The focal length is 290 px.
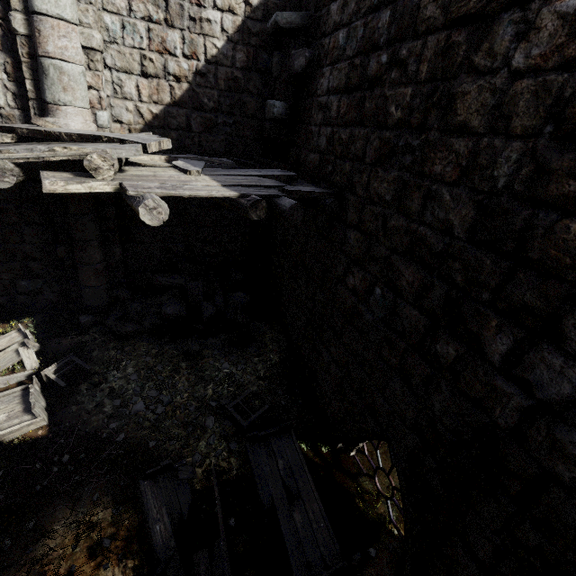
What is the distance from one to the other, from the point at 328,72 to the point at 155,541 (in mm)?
7975

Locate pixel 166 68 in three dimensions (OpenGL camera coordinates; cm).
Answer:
(-268, 482, -634)

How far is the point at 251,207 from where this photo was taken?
12.5 feet

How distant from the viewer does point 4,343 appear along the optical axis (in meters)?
6.35

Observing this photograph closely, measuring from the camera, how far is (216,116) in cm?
707

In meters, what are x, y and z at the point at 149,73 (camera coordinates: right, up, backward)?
(-3.01, 4.68, -6.28)

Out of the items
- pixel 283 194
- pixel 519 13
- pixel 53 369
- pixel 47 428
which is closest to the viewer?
pixel 519 13

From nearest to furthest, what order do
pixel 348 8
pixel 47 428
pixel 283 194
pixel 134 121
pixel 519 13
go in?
pixel 519 13
pixel 283 194
pixel 348 8
pixel 47 428
pixel 134 121

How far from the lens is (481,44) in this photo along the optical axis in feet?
8.89

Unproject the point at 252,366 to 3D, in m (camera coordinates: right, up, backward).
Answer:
(-0.85, -1.88, -6.89)

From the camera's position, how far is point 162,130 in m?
6.84

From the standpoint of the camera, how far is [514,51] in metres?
2.47

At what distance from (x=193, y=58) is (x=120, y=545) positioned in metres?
9.07

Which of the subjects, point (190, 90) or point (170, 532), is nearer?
point (170, 532)

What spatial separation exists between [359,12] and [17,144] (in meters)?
5.44

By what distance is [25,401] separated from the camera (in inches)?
213

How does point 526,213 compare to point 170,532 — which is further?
point 170,532

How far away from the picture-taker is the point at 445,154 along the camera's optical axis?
10.1ft

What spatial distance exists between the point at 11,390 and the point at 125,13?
769 centimetres

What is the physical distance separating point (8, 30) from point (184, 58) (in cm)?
309

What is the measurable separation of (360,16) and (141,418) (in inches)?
309

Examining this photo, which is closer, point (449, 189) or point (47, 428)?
point (449, 189)

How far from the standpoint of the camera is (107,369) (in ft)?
20.9
